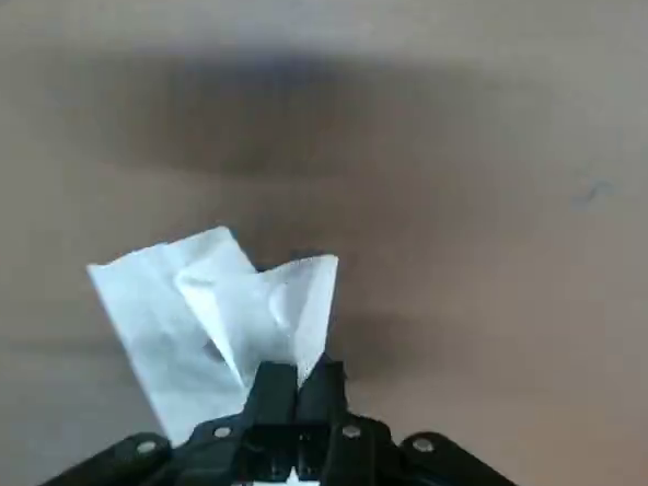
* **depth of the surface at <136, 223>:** 5.7 inches.
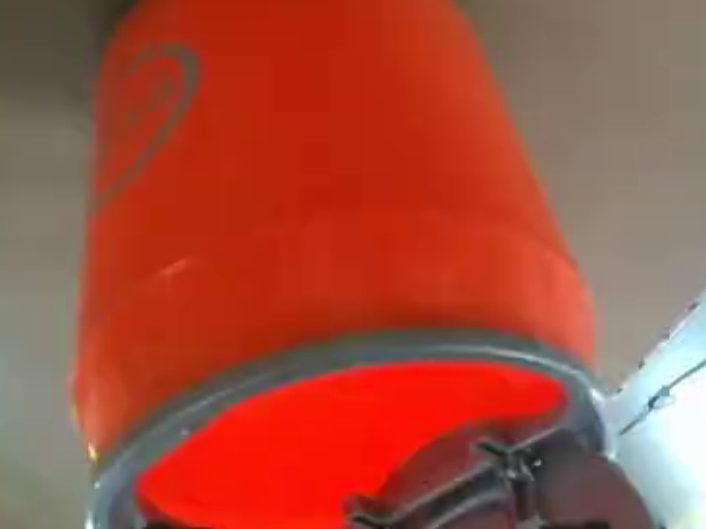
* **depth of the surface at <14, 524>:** 23.9 inches.
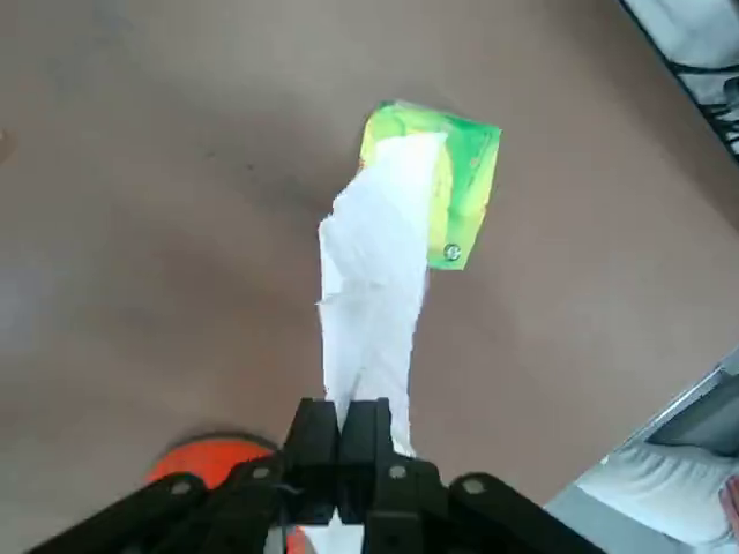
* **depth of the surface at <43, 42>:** 14.0 inches.
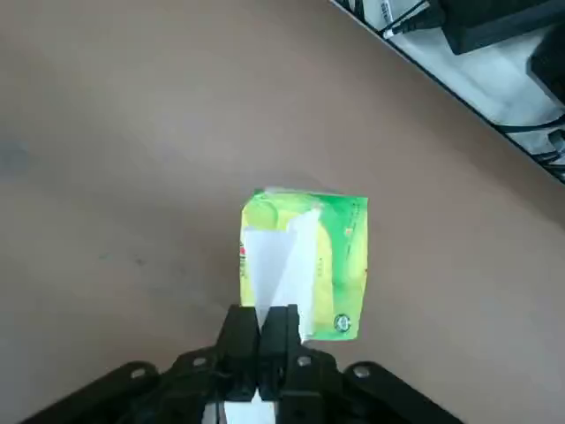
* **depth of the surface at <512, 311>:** 14.9 inches.
